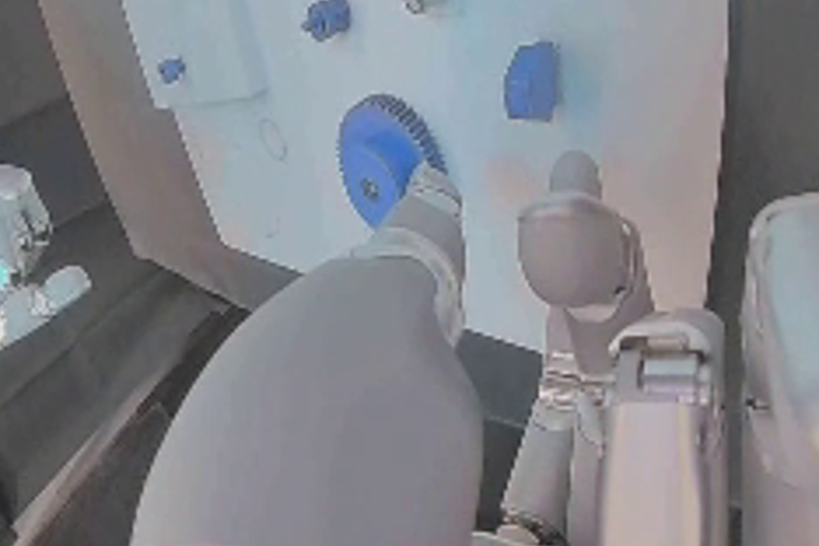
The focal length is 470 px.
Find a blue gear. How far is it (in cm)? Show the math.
Location: (379, 145)
Opposite edges: (344, 183), (423, 119)
Size in pixels = √((423 - 344)² + (183 - 119)²) = 102 px
Actual size ≈ 4.6 cm
Distance = focal length · actual size / size in pixels = 470 · 4.6 / 102 = 21.2 cm
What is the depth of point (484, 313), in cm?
24.5
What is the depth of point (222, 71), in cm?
24.5
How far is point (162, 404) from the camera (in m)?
1.035
